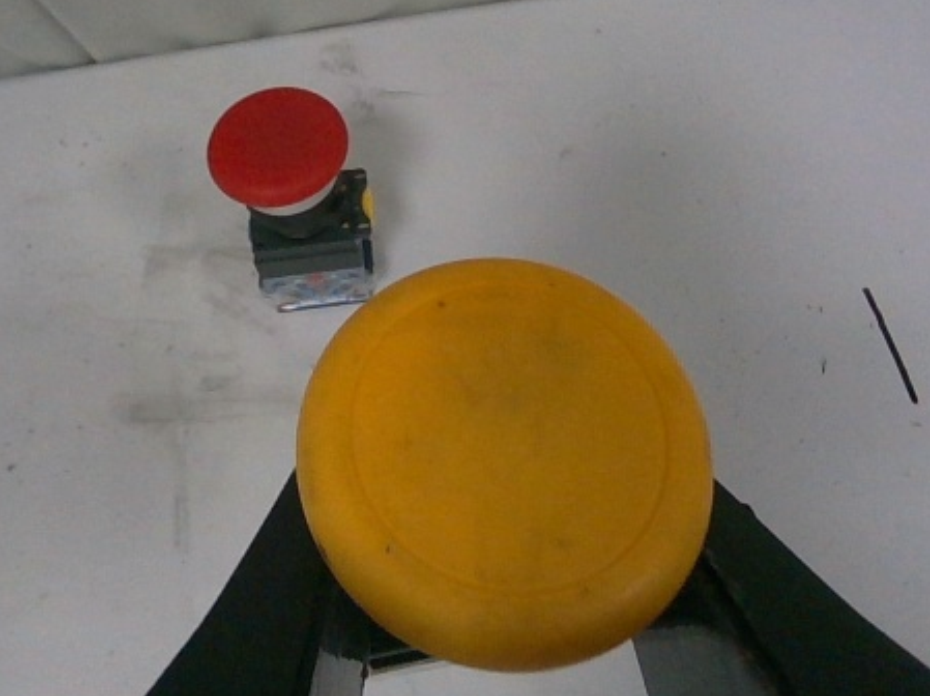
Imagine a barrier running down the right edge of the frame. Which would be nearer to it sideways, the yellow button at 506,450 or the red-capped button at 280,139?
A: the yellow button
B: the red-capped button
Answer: A
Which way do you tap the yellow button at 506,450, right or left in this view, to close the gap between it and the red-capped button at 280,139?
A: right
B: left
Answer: B
